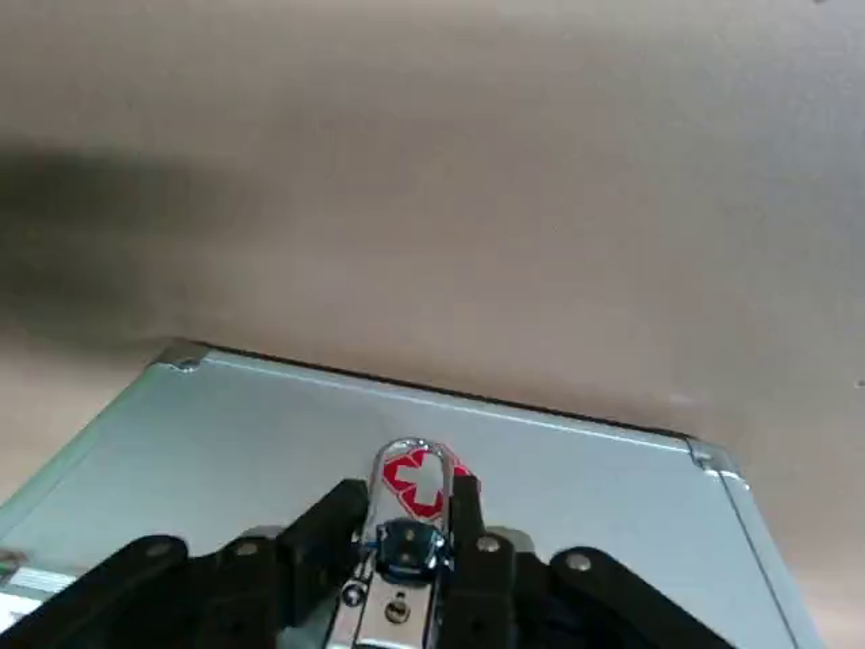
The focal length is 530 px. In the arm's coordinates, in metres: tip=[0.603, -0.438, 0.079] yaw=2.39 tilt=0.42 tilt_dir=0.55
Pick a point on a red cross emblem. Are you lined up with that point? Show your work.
Red cross emblem: pixel (403, 472)
Where the gripper would land: (407, 501)
Gap right in the picture ~ -0.005 m
Gap up in the picture ~ -0.006 m, ignoring height (the point only appears above the landing spot because of the viewpoint)
Picture right, in the arm's axes = (cos(yaw), sin(yaw)) = (cos(2.39), sin(2.39)) = (-0.731, 0.683)
Picture up, in the arm's axes = (-sin(yaw), cos(yaw)) = (-0.683, -0.731)
Move = gap right * picture right + gap up * picture up = -0.005 * (-0.731, 0.683) + (-0.006) * (-0.683, -0.731) = (0.008, 0.001) m
New position = tip + move = (0.603, -0.438) + (0.008, 0.001) = (0.611, -0.437) m
Length of the move = sqrt(0.008**2 + 0.001**2) = 0.008 m
Lined up (within 0.02 m)? 0.008 < 0.02, so yes
